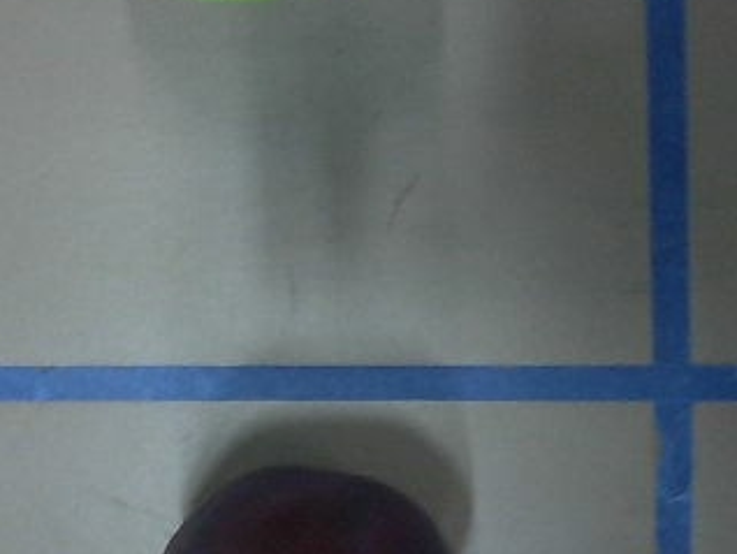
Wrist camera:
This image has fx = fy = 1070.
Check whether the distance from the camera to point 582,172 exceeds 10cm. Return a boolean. true
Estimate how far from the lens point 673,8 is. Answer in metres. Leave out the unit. 0.263
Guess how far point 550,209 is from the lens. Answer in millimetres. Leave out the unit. 274
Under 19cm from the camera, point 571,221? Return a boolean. false
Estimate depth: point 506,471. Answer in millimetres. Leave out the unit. 286
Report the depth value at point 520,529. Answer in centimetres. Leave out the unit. 28.9
